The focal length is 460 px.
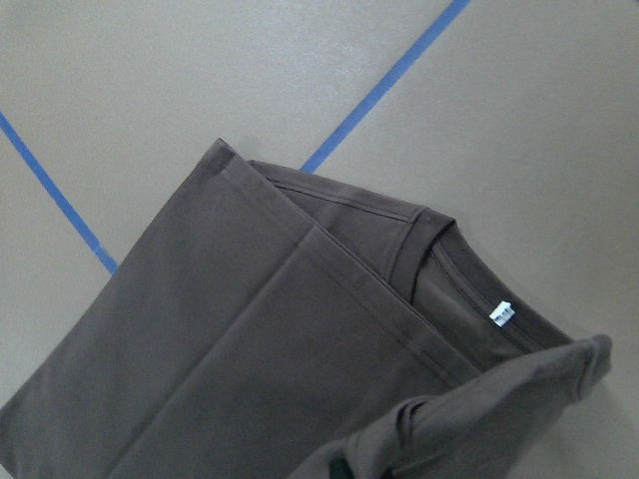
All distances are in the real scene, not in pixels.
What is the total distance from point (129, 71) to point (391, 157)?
0.250 m

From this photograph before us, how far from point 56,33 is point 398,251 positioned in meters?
0.392

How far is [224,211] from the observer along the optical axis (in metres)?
0.353

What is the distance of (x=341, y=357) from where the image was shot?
1.011 ft

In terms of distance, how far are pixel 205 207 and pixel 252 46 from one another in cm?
13.6

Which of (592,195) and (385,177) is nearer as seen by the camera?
(592,195)

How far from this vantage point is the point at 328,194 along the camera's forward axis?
33.1cm

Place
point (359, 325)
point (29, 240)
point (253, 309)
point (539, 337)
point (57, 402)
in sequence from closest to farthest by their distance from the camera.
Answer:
point (539, 337), point (359, 325), point (253, 309), point (57, 402), point (29, 240)

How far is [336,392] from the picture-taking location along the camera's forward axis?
1.002 ft

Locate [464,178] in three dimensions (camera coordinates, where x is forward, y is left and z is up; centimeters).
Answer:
(30.7, -9.6, 4.0)

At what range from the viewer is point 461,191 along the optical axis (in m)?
0.307

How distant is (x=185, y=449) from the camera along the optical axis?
0.331 meters

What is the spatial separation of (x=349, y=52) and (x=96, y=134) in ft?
0.760

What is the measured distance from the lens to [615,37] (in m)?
0.293

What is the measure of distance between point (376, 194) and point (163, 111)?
199 millimetres

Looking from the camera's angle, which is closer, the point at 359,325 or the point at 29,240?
the point at 359,325

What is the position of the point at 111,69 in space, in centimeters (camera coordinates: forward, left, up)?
(41.3, 18.8, 15.1)

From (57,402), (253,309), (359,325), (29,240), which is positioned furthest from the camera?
(29,240)

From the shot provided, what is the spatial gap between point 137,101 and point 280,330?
0.236 meters

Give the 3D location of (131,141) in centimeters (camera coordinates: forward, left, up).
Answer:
(39.3, 16.1, 8.2)

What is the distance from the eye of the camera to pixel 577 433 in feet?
0.866

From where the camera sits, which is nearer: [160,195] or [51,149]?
[160,195]

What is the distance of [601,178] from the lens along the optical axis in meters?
0.283
